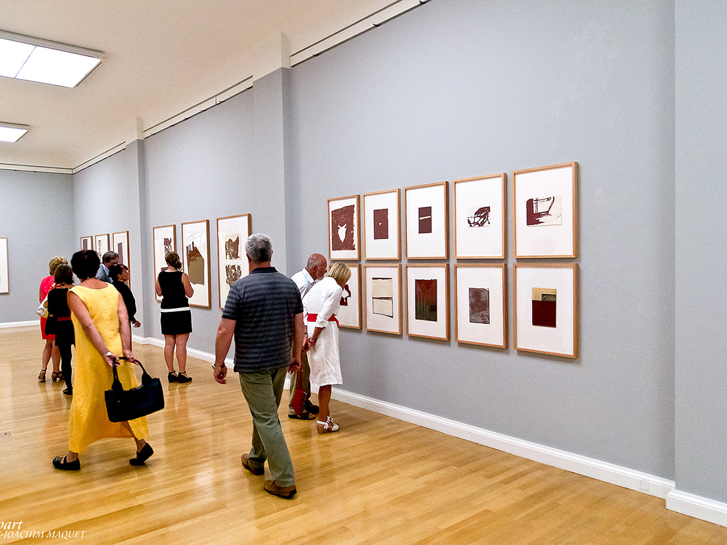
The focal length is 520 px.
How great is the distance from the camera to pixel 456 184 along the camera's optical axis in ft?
16.7

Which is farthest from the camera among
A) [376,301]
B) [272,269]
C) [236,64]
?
[236,64]

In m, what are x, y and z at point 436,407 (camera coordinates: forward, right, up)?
(5.41, 0.75, -1.40)

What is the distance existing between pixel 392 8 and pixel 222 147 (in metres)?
4.28

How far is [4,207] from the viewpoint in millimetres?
15176

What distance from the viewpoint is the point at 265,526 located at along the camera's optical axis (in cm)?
341

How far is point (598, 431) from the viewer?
4.12 m

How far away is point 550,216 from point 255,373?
270 cm

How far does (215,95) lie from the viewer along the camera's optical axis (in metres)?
9.02

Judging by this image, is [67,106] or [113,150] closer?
[67,106]

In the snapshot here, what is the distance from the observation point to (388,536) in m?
3.28

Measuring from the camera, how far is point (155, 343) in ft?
38.0

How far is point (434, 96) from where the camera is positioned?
17.5 feet

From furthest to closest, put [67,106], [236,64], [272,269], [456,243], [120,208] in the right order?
[120,208], [67,106], [236,64], [456,243], [272,269]

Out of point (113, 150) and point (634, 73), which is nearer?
point (634, 73)

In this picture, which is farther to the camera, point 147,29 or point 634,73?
point 147,29

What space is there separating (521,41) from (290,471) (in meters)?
4.03

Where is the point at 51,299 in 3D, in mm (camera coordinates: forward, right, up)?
(7013, -4215, -370)

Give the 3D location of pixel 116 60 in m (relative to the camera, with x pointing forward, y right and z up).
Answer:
(8.20, -3.89, 3.35)

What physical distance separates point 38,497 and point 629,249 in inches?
156

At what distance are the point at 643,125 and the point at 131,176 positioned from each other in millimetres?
11139

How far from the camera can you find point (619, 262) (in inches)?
157

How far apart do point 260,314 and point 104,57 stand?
252 inches
